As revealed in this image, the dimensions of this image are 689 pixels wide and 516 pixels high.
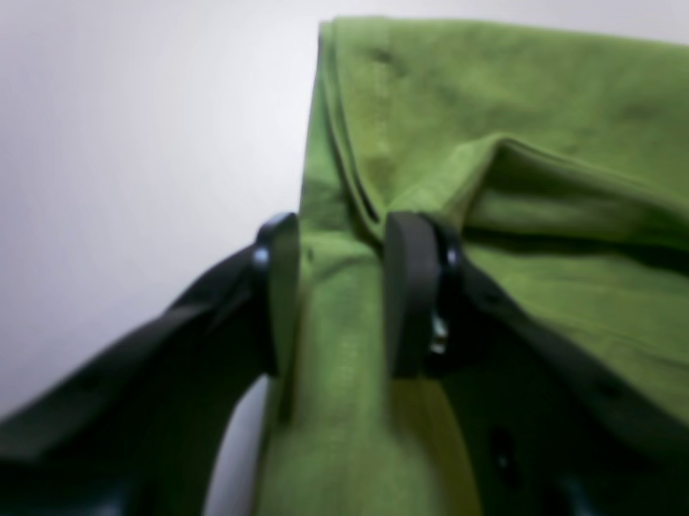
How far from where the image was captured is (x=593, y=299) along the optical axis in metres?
0.14

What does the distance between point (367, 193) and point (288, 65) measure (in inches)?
2.88

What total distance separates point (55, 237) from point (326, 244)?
108 mm

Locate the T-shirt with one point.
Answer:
(598, 144)

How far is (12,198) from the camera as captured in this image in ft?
0.51

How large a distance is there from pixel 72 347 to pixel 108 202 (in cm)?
5.6

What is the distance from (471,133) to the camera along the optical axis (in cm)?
13.1

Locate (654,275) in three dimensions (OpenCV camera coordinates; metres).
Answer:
(0.116, 0.007, 0.144)

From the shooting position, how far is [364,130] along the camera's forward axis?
12.6 cm

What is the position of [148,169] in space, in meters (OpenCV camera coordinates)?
(-0.077, -0.035, 0.154)

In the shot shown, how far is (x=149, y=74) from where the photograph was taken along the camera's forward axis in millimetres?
158

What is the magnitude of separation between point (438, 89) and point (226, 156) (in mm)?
83

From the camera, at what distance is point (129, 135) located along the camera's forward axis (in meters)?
0.16

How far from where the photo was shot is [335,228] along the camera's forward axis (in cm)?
13.1

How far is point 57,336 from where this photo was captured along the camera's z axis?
14.4 centimetres
